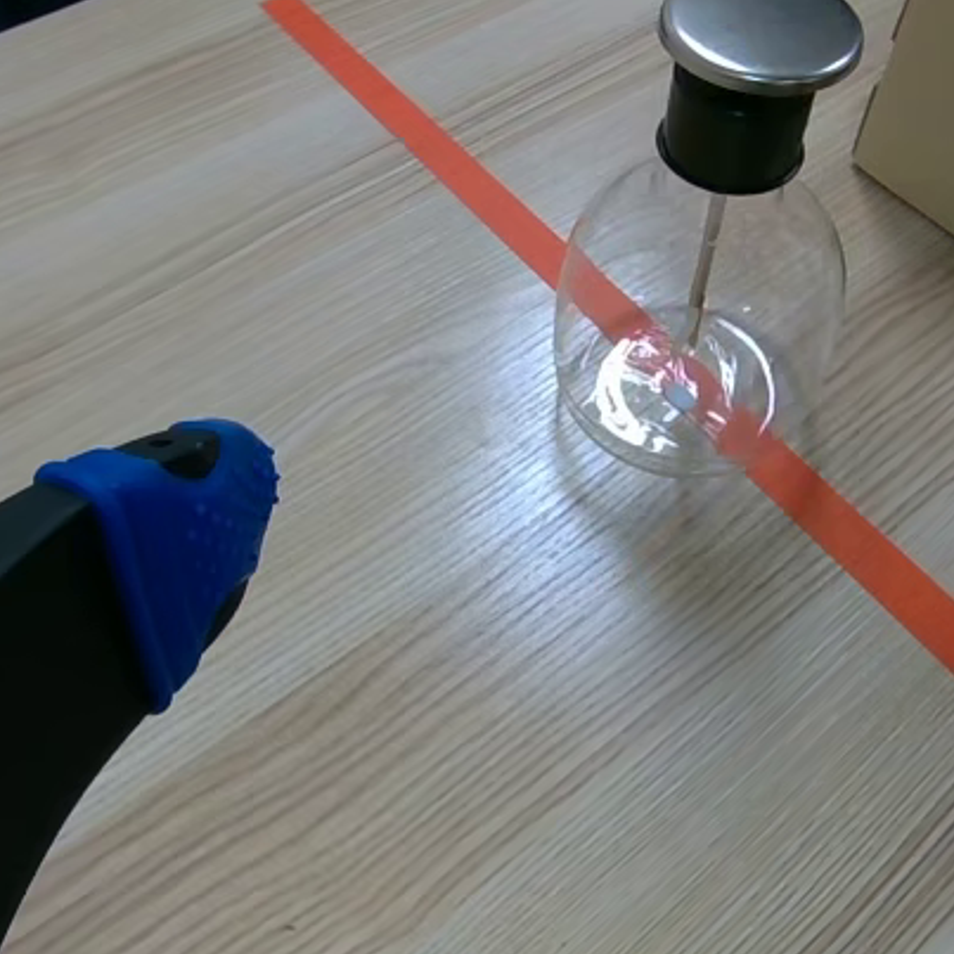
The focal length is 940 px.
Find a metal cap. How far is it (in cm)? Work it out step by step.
Location: (749, 29)
Edge pixels: (660, 14), (859, 47)
Span in pixels = sqrt((859 - 660)^2 + (47 - 14)^2) = 202 px
Physical span: about 4.8 cm
Distance from the camera = focal length * physical span / span in pixels = 940 * 4.8 / 202 = 22.3 cm
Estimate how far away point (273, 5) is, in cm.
48.2
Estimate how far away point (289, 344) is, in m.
0.36
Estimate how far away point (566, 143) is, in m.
0.42
